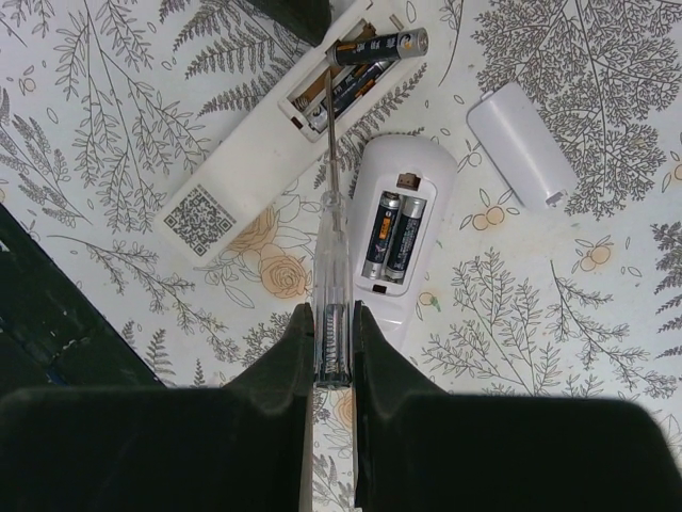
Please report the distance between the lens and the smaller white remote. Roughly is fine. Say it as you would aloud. Twenty centimetres.
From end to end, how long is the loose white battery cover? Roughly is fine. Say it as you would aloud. Six centimetres.
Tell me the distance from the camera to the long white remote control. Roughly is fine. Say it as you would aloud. Twenty centimetres.
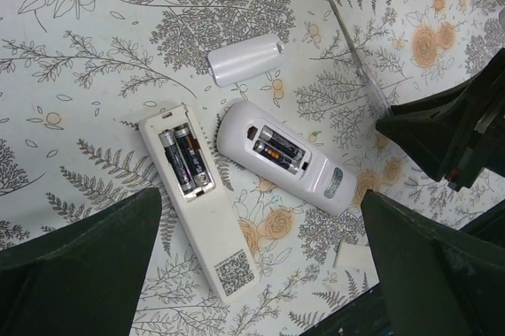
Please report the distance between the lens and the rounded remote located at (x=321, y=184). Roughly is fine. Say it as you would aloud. Twenty-nine centimetres.
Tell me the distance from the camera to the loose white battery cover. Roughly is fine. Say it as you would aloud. Twenty-six centimetres.
